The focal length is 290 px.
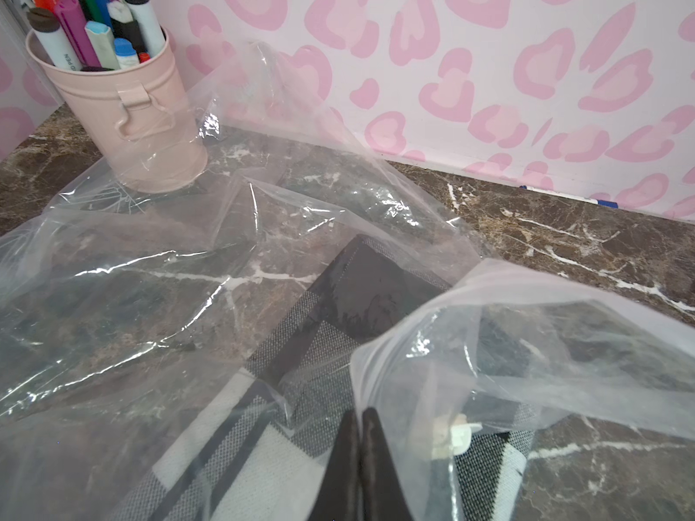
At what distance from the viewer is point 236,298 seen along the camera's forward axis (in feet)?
0.865

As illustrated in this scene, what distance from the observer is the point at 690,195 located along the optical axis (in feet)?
1.281

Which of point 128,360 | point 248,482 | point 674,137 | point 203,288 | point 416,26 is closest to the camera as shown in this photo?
point 248,482

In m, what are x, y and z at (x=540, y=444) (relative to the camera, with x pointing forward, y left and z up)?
(0.231, -0.158, -0.141)

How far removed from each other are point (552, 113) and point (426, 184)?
16.5 centimetres

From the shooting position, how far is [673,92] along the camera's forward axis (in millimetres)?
300

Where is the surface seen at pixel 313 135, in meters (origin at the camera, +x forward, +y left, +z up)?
(0.386, 0.044, 0.154)

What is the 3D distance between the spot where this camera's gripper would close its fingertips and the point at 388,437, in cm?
11.1

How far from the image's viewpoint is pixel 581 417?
0.245 meters

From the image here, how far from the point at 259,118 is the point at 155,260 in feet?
0.709

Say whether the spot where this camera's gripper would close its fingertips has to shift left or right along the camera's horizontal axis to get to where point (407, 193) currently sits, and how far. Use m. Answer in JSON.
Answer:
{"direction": "right", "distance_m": 0.068}

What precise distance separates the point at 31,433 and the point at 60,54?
0.239m

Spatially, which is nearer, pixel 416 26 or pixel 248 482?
pixel 248 482

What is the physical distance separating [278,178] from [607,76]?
374 mm

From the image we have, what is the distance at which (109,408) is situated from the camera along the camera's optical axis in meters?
0.214

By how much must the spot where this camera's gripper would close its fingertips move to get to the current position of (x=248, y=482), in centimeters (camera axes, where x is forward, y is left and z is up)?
(10.8, 7.2, -9.2)

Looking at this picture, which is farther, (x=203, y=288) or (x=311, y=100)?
(x=311, y=100)

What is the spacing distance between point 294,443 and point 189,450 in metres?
0.071

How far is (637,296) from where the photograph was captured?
31.7 centimetres

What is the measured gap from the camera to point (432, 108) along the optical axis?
0.353m

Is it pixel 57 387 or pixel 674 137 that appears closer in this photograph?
pixel 57 387

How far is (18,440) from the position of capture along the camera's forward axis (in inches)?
7.88

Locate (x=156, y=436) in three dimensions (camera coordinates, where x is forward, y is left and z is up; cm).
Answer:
(20.9, 13.2, -11.5)

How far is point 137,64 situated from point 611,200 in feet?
1.930

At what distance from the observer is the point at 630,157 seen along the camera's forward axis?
362 millimetres

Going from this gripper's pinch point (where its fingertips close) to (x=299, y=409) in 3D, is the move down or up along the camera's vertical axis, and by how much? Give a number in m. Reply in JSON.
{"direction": "down", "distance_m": 0.058}

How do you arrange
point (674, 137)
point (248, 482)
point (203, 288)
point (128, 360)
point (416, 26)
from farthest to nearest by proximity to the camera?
point (674, 137)
point (416, 26)
point (203, 288)
point (128, 360)
point (248, 482)
